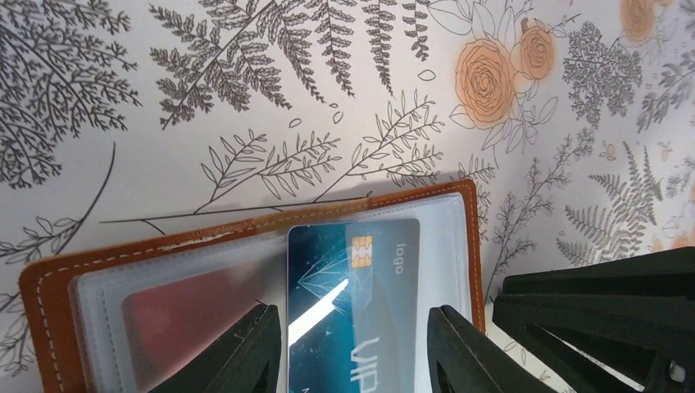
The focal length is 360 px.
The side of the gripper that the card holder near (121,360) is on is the left.
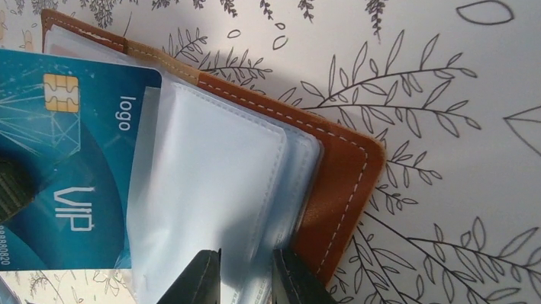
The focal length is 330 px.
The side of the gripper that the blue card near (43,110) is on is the left.
